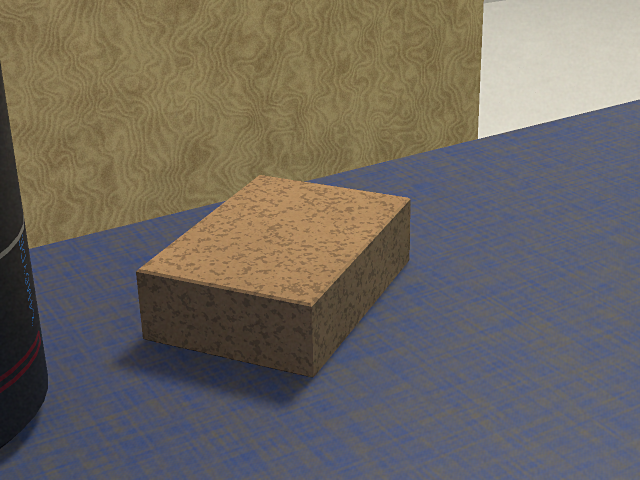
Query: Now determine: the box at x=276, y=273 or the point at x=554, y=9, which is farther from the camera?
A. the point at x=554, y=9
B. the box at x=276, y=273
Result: A
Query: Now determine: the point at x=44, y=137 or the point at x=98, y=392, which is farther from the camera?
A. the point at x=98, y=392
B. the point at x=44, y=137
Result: B
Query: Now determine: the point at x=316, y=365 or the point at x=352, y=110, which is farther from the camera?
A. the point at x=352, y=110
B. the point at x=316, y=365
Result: A
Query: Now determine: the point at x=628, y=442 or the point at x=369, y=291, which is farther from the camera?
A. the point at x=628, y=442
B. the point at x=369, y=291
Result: B
